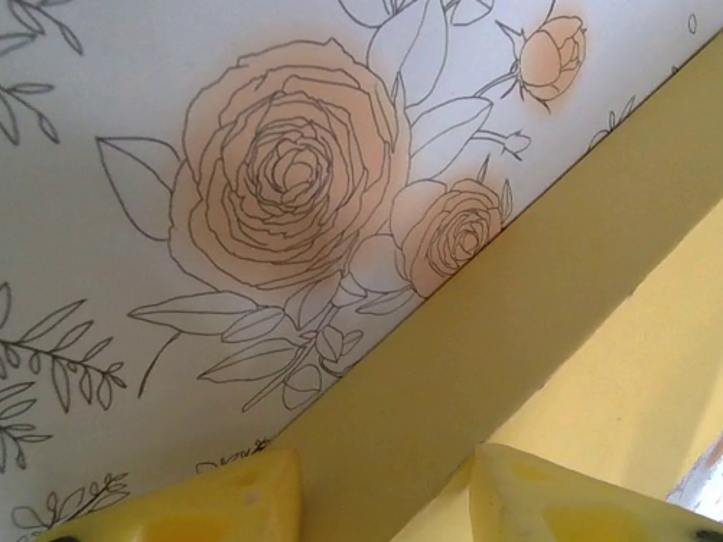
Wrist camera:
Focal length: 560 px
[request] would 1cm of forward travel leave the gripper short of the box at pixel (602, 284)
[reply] Yes
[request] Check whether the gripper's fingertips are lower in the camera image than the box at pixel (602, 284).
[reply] Yes.
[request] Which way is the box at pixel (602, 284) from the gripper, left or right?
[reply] That's right.
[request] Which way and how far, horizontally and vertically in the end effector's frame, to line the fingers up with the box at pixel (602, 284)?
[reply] Move the gripper 3.9cm right and 2.5cm up.
